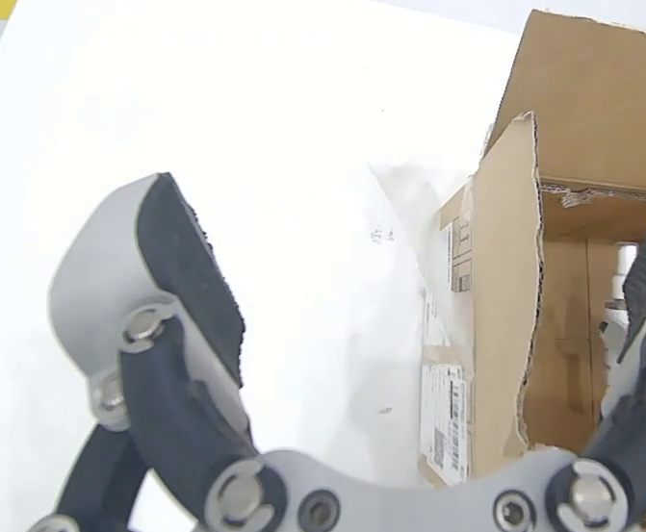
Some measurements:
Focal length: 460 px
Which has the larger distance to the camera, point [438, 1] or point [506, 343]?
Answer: Point [438, 1]
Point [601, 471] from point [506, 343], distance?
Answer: Around 16.6 centimeters
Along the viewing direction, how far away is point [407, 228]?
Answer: Around 47.6 centimeters
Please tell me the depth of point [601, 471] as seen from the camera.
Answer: Around 6.1 centimeters
